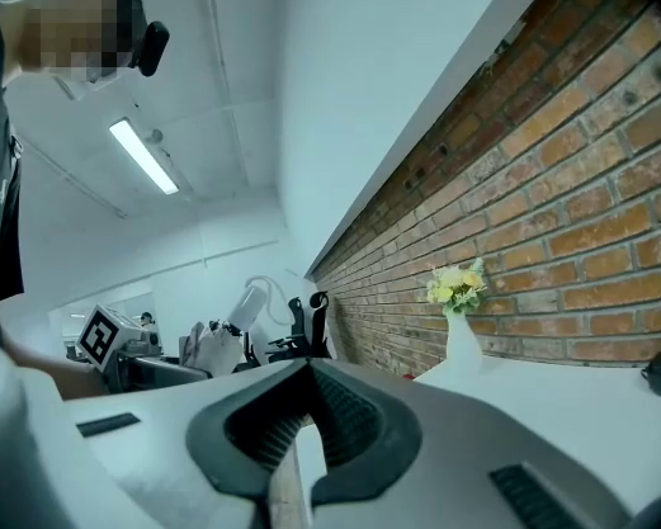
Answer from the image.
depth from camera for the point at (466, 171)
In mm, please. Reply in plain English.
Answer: The range from the camera to the point at (466, 171) is 432 mm.
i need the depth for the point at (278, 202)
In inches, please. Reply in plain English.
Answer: The point at (278, 202) sits 115.5 in from the camera.
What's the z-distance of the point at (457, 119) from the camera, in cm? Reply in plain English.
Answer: Along the camera's viewing axis, the point at (457, 119) is 39.0 cm out.
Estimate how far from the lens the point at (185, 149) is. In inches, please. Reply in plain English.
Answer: The estimated depth of the point at (185, 149) from the camera is 67.1 in.
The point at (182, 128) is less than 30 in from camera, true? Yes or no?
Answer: No.
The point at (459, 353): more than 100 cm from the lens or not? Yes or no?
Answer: No.
